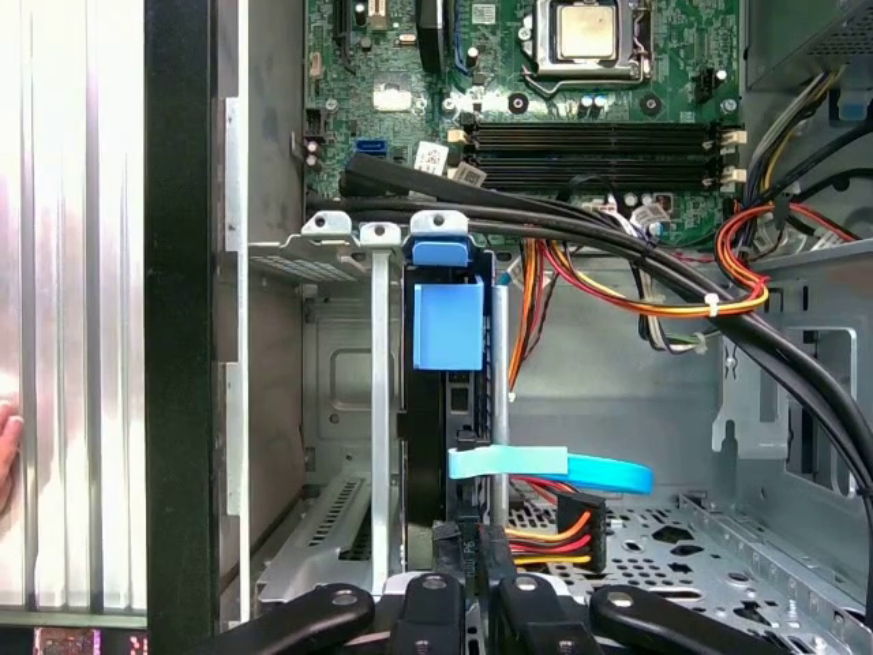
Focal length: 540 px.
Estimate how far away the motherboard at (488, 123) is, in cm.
30.3
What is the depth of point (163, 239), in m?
0.15
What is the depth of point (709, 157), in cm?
29.6
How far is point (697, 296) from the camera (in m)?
0.23
